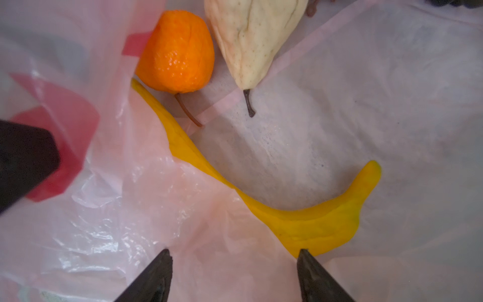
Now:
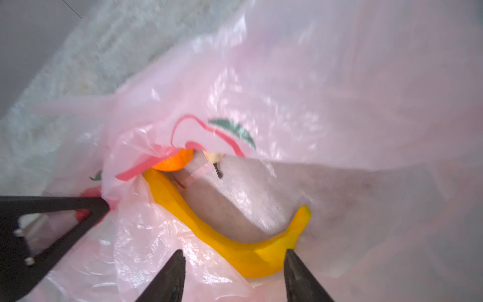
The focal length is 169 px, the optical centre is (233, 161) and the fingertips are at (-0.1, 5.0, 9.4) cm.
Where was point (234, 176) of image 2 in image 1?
[266, 117]
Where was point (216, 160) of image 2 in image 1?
[247, 86]
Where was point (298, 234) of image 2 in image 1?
[363, 199]
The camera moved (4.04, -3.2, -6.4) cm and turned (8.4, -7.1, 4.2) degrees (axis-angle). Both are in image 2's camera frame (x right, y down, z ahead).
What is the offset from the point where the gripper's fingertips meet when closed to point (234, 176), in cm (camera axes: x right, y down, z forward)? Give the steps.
In image 1: (266, 117)
Lens distortion: small
Corrected for the turn = (266, 117) rotated by (-8.4, 7.1, -4.2) degrees = (285, 139)
Shift in x = 285 - 234 = 51 px
Pixels from centre = 285 - 233 = 52 px
Depth = (focal length * move right - pixels from centre * move ahead) / shift = (169 * 4.04 - 52 * (-6.4)) / 51 = (682.76 - (-332.8)) / 51 = 1015.56 / 51 = 19.9 cm
Right of the camera ≈ 0.2 cm
Down from the camera ≈ 1.6 cm
Offset = (right, down, depth) - fingertips = (0.2, 1.6, 19.9) - (-0.1, 5.0, 9.4) = (0.3, -3.4, 10.5) cm
Would closing now pinch that exact spot? no
